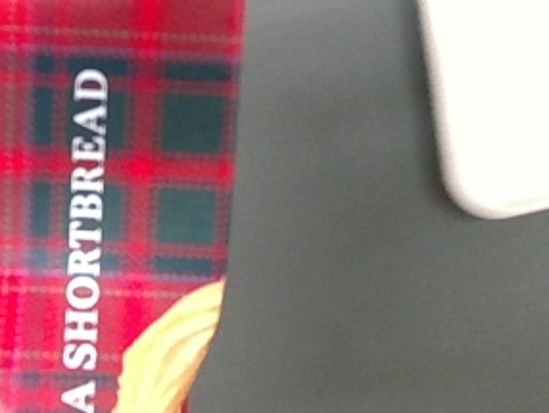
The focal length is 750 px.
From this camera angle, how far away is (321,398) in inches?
19.02

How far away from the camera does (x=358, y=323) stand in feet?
1.558

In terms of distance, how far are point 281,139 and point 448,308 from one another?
15.0cm

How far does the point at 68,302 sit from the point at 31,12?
3.6cm

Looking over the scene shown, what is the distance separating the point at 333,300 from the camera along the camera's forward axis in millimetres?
468

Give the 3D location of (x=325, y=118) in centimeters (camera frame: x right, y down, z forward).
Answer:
(2.8, -5.1, 43.8)

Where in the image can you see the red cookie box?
[89, 254]

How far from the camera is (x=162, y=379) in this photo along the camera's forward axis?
9.6 cm

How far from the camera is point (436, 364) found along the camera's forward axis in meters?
0.492

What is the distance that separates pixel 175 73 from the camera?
0.088 m

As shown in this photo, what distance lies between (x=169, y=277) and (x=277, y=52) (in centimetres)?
34.3

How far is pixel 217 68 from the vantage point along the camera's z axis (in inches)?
3.53

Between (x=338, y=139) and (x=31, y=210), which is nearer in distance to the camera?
(x=31, y=210)

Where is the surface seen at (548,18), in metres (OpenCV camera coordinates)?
(0.154, -0.108, 0.446)

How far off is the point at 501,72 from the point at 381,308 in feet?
0.513

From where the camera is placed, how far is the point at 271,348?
46.8 cm

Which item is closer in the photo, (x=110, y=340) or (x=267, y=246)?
(x=110, y=340)
